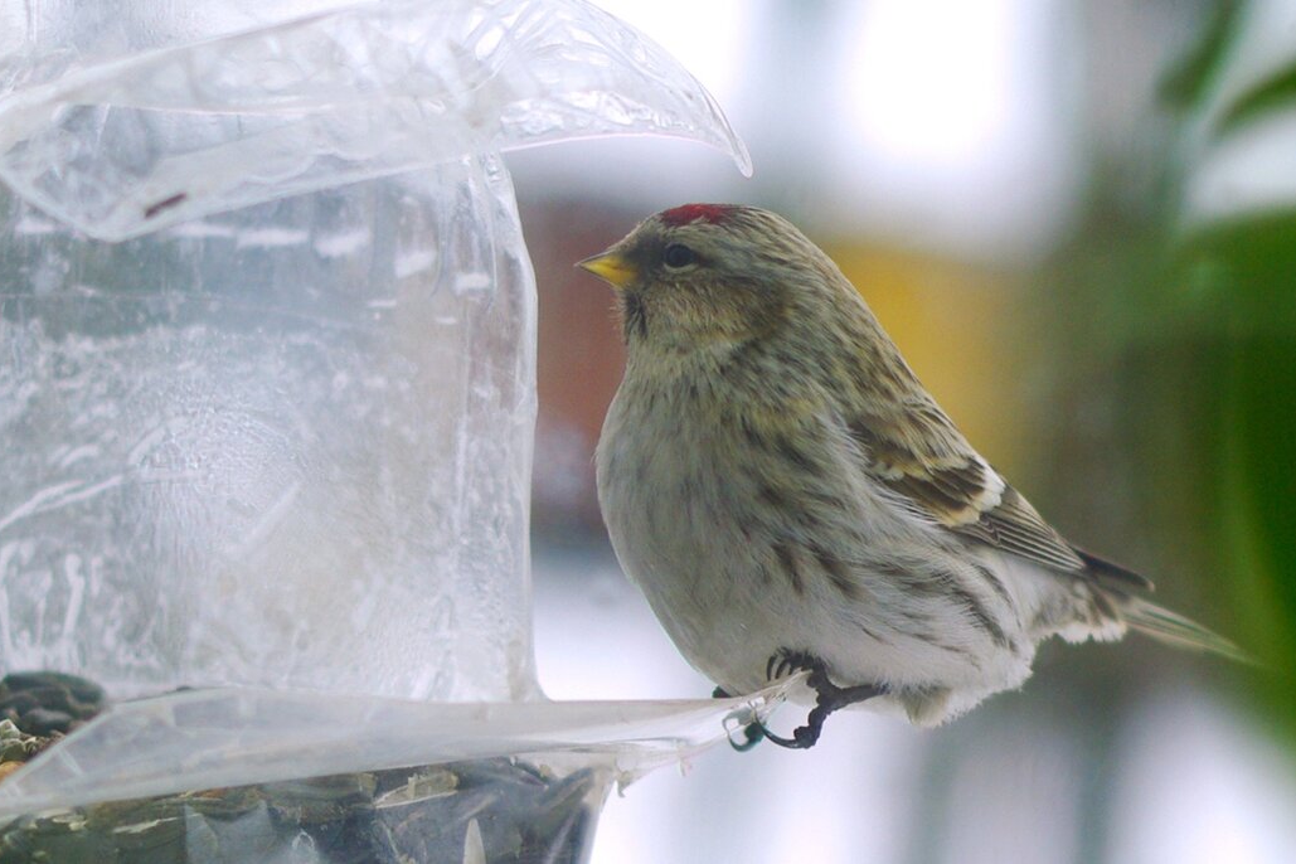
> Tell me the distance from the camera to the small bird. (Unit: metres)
0.338
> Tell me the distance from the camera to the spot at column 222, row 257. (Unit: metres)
0.278
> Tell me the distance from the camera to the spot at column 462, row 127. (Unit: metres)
0.252
